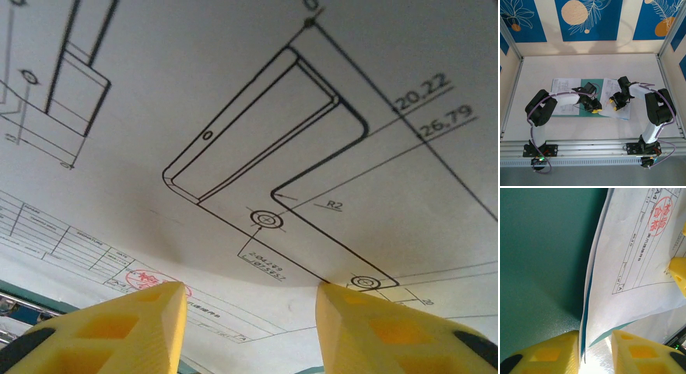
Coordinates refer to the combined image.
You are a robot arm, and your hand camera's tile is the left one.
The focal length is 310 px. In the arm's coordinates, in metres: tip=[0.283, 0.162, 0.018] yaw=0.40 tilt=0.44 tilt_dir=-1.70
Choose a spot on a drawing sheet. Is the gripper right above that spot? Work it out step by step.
Drawing sheet: pixel (256, 156)
Where the gripper would land: (255, 281)
Error right in the image ≈ 0.000 m
Error up in the image ≈ 0.053 m
Image right, in the arm's axes = (cos(yaw), sin(yaw)) = (cos(0.40), sin(0.40)) = (0.921, 0.389)
Image up, in the arm's axes = (-sin(yaw), cos(yaw)) = (-0.389, 0.921)
Move = error right * image right + error up * image up = 0.000 * (0.921, 0.389) + 0.053 * (-0.389, 0.921) = (-0.021, 0.049) m
Goal = tip + move = (0.283, 0.162) + (-0.021, 0.049) = (0.262, 0.211) m
Distance to move = sqrt((-0.021)^2 + 0.049^2) = 0.053 m
Lined up (within 0.02 m)? 0.053 >= 0.02, so no
